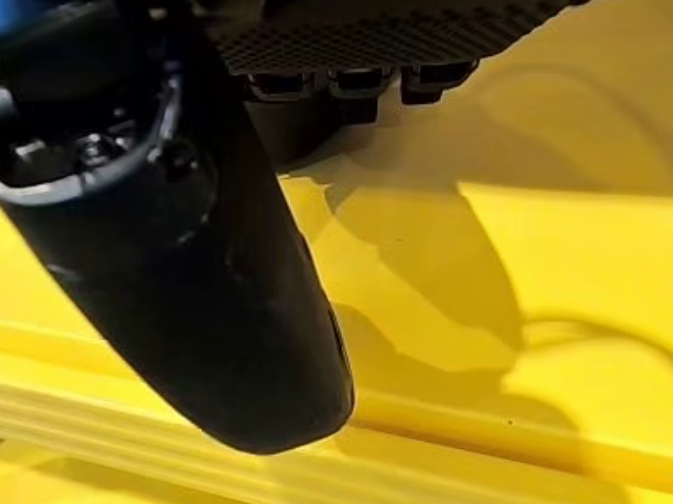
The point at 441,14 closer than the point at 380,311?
Yep
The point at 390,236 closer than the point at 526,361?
Nope
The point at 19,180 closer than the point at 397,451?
Yep
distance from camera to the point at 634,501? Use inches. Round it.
5 in
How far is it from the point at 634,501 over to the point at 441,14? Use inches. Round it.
4 in
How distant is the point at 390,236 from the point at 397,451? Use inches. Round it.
3 in
